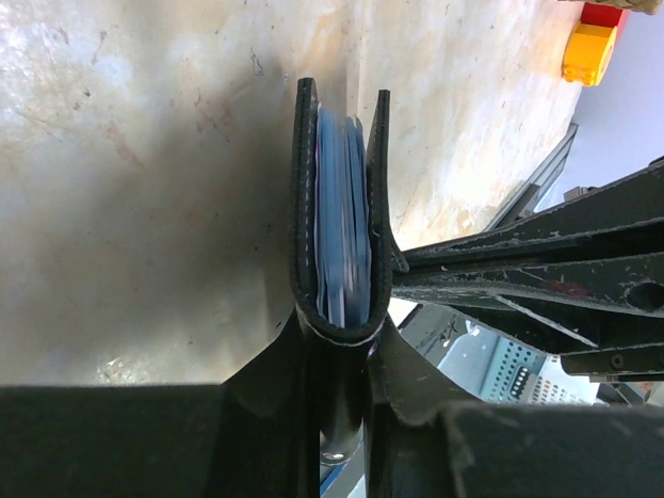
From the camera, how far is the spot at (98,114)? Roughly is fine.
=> 8 cm.
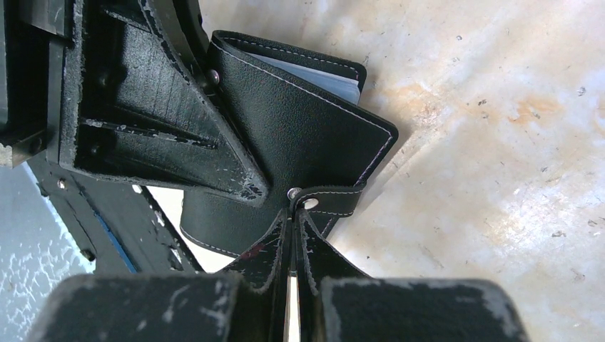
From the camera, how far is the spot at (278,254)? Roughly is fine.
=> 9 cm.
